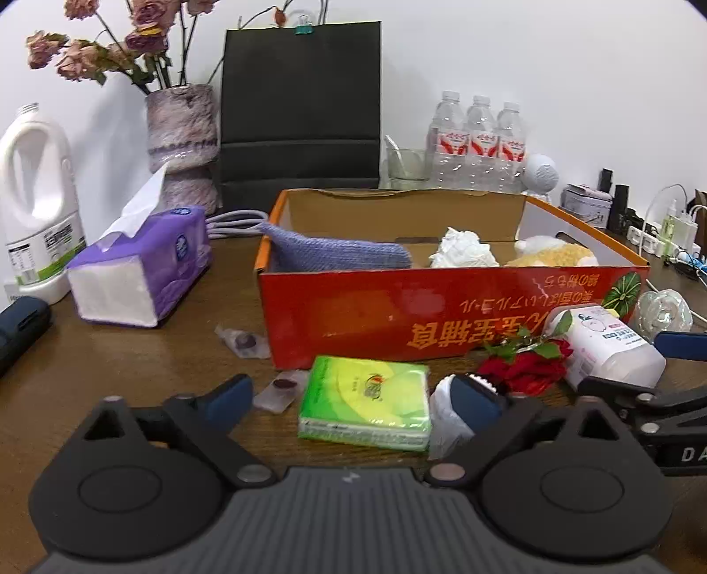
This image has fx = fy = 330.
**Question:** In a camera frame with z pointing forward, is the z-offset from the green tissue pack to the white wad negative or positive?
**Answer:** positive

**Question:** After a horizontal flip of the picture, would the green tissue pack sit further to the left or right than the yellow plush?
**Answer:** right

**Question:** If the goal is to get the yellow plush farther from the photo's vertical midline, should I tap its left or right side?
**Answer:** left

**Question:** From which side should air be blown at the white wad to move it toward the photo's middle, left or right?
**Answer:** right

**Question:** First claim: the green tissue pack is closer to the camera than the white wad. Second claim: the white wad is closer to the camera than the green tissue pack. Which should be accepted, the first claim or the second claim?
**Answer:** the first claim

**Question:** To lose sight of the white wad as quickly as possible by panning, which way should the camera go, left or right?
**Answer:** left

